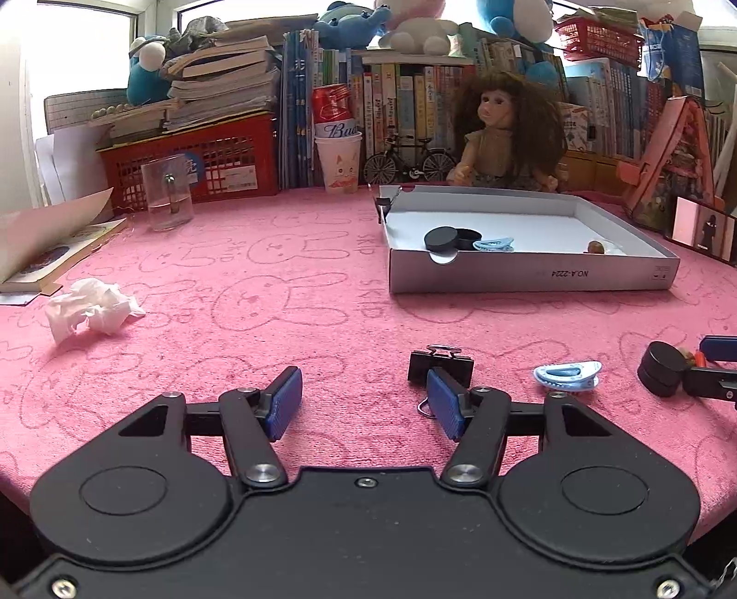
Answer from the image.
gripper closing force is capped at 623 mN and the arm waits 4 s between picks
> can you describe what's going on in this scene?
a two-fingered black gripper is reaching over a table with a patterned cover, with a binder clip and a few other small items in front of it. further back there's a shallow white box with small things in it, a crumpled tissue and a glass mug. behind those are a long-haired doll, a small model bike, rows of books and some plush toys by the windows.
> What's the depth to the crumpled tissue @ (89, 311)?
0.197 m
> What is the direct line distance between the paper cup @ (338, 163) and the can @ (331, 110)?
0.087 m
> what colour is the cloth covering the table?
pink
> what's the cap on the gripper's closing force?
623 mN
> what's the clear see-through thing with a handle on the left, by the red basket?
a glass mug
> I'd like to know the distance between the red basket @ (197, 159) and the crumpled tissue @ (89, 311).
0.440 m
